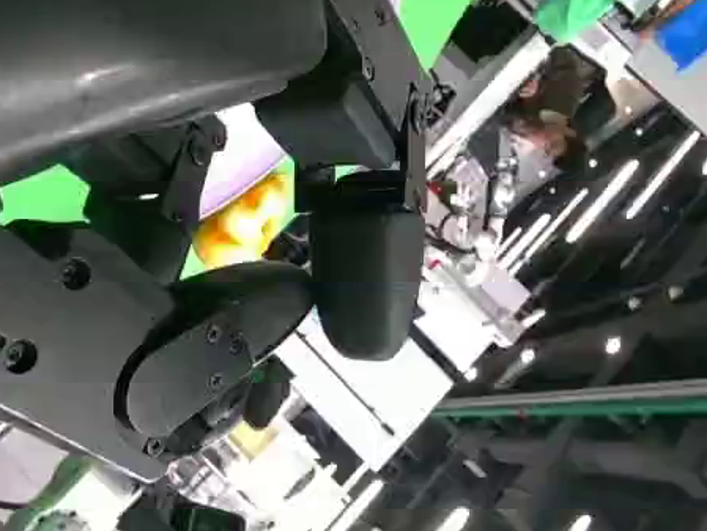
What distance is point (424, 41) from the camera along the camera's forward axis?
707mm

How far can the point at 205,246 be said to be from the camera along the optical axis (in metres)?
0.56

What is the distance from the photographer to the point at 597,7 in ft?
3.29

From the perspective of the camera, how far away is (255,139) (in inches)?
17.34

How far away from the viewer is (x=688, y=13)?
97.5 cm
